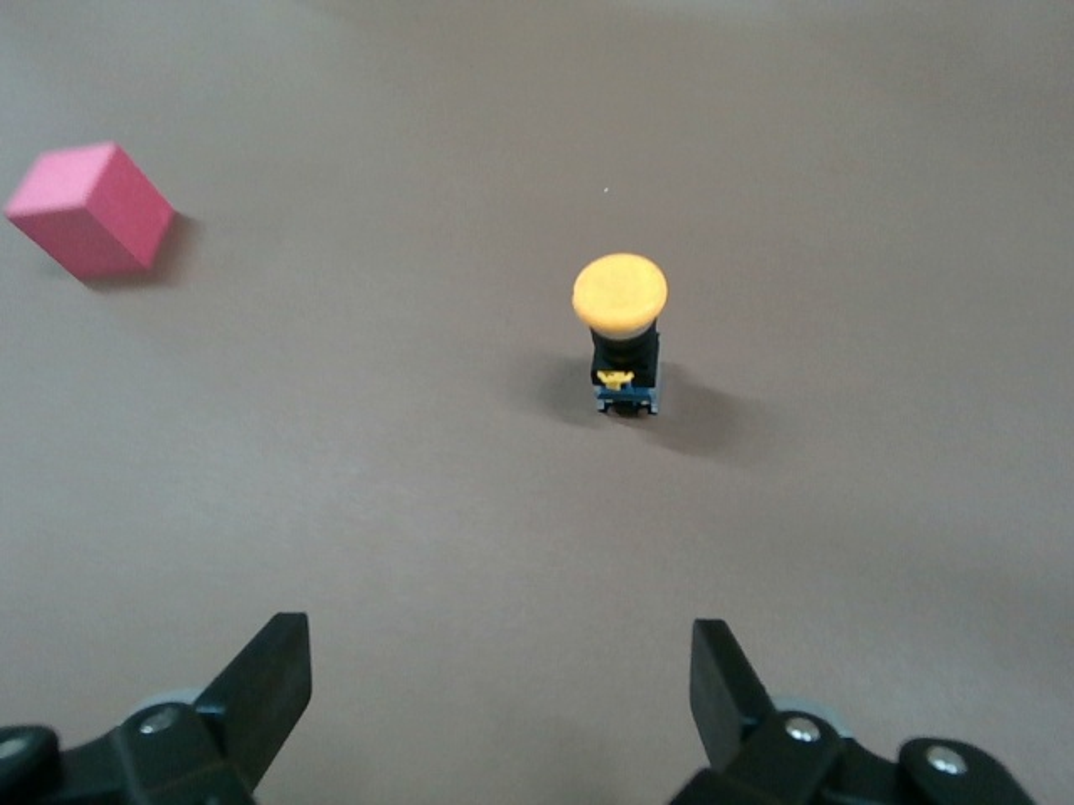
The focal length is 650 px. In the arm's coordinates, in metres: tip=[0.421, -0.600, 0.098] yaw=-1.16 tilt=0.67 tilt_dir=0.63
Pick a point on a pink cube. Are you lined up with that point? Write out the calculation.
Pink cube: pixel (84, 202)
Going straight down, the gripper lands at: (565, 712)
Offset right in the image: about -0.282 m
Offset up in the image: about 0.290 m
Image right, in the arm's axes = (cos(yaw), sin(yaw)) = (cos(-1.16), sin(-1.16)) = (0.399, -0.917)
Image up, in the arm's axes = (-sin(yaw), cos(yaw)) = (0.917, 0.399)
Move = offset right * image right + offset up * image up = -0.282 * (0.399, -0.917) + 0.290 * (0.917, 0.399) = (0.153, 0.374) m
Target = tip + move = (0.421, -0.600) + (0.153, 0.374) = (0.574, -0.226) m
Distance to move = sqrt(0.153^2 + 0.374^2) = 0.404 m
Lined up (within 0.02 m)? 0.404 >= 0.02, so no
